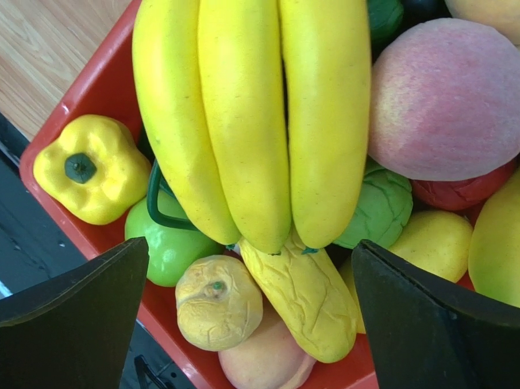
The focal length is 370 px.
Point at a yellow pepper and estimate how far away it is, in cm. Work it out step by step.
Pixel: (88, 167)
Edges: (60, 134), (132, 205)
Apparent size = sqrt((132 - 60)^2 + (205 - 134)^2) = 101 px
True size: about 6.8 cm
Depth = focal length * true size / apparent size = 370 * 6.8 / 101 = 24.9 cm
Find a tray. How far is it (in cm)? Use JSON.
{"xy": [84, 98], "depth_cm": 26.0}
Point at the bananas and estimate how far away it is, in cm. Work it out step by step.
Pixel: (249, 111)
Edges: (146, 127), (367, 127)
Apparent size = 367 - 146 = 221 px
True size: about 10.4 cm
Depth = focal length * true size / apparent size = 370 * 10.4 / 221 = 17.4 cm
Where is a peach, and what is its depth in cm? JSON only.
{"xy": [451, 98], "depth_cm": 14.8}
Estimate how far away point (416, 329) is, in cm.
9.2
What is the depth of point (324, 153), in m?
0.16
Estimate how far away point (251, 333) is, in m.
0.24
